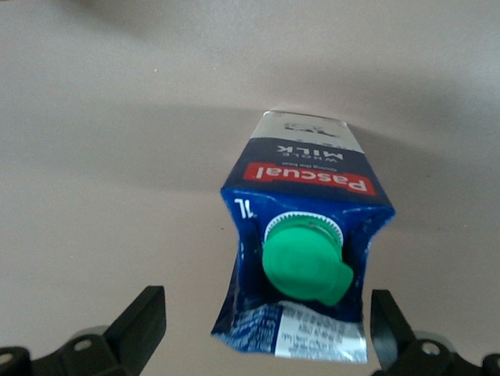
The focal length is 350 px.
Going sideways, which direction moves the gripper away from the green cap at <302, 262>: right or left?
left
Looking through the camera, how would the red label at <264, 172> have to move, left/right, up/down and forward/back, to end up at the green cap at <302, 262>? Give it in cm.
right: 1.6 cm / down: 3.4 cm / back: 2.9 cm
